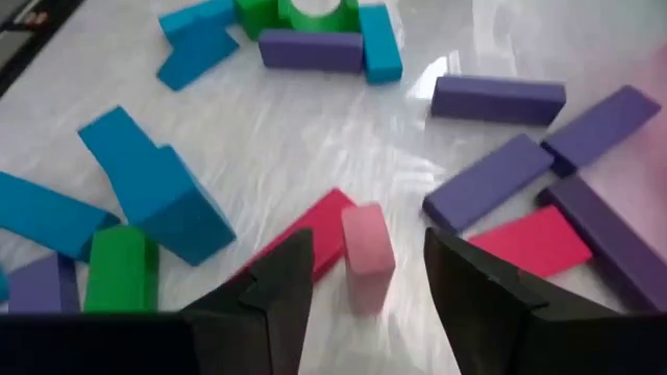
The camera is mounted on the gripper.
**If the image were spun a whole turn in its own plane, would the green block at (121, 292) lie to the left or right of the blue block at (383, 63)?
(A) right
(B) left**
(B) left

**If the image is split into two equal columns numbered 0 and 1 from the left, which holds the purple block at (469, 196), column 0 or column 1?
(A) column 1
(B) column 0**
(A) column 1

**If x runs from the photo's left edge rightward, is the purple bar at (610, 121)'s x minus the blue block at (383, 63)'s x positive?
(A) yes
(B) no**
(A) yes

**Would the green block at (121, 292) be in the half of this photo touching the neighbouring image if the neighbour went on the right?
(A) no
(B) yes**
(A) no

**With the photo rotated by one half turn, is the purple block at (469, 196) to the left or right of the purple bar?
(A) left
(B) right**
(B) right

